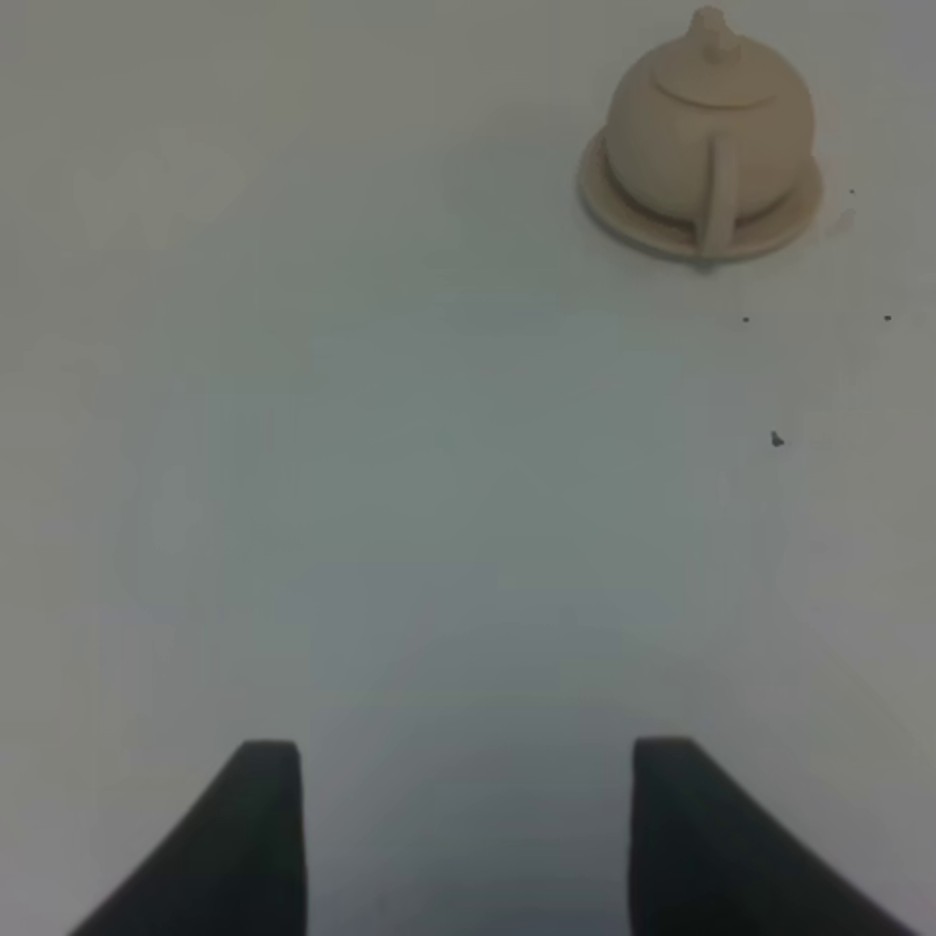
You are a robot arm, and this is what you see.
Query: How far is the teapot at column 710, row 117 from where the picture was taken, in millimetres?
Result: Around 477 mm.
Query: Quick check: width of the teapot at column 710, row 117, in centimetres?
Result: Around 10.2 cm.
